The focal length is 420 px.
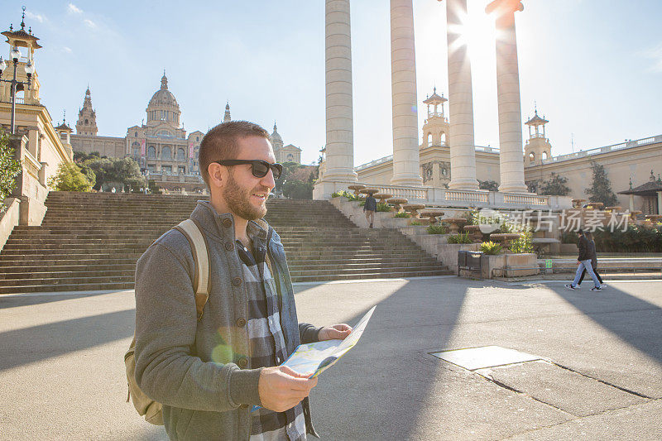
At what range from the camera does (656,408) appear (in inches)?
138

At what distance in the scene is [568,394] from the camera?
385 cm

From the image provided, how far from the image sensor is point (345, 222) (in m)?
21.7

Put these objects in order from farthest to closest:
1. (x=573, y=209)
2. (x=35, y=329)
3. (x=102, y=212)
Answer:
(x=573, y=209)
(x=102, y=212)
(x=35, y=329)

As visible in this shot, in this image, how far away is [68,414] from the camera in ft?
11.7

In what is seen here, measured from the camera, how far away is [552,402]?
3.67 metres

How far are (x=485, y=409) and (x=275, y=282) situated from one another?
2533 mm

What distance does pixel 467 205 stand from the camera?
28125 mm

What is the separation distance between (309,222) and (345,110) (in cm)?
876

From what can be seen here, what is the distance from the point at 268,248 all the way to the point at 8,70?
4102cm

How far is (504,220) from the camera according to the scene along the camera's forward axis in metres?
17.4

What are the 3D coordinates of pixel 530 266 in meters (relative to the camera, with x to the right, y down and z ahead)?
(6.65, 1.55, 13.90)

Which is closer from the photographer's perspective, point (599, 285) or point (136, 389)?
point (136, 389)

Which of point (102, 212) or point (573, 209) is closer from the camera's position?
point (102, 212)

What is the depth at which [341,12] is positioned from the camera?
2581 cm

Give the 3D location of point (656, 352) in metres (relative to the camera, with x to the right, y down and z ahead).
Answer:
(4.00, 1.63, 5.10)

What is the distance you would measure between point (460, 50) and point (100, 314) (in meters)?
29.6

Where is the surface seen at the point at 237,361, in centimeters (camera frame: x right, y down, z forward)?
(-38, 57, 169)

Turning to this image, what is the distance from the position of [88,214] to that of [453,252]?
15.2m

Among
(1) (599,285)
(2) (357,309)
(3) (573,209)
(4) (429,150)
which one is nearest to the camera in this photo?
(2) (357,309)

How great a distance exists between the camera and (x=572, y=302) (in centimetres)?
895

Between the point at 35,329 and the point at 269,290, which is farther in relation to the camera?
the point at 35,329

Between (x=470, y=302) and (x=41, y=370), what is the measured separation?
25.0ft
